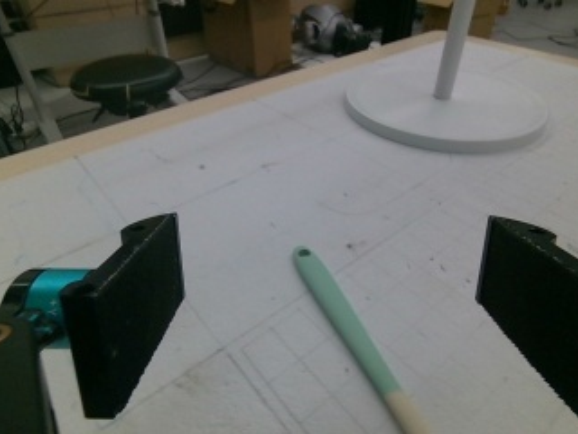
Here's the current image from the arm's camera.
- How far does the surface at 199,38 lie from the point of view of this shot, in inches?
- 99.2 in.
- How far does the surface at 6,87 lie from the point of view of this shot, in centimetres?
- 209.6 cm.
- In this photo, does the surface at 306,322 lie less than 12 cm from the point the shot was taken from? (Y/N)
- N.
